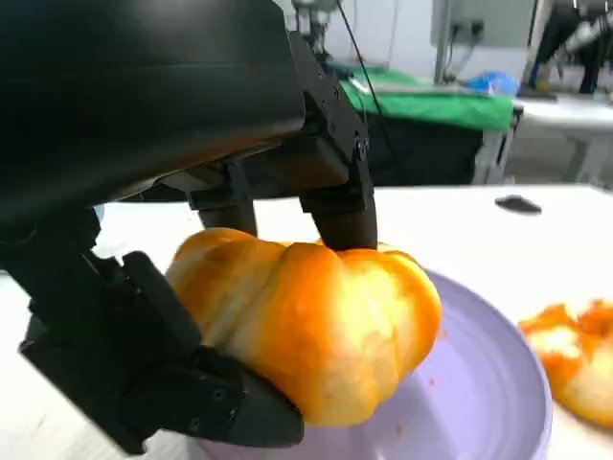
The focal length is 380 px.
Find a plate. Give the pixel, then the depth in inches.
[479, 403], 8.0 inches
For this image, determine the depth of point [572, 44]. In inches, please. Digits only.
76.6
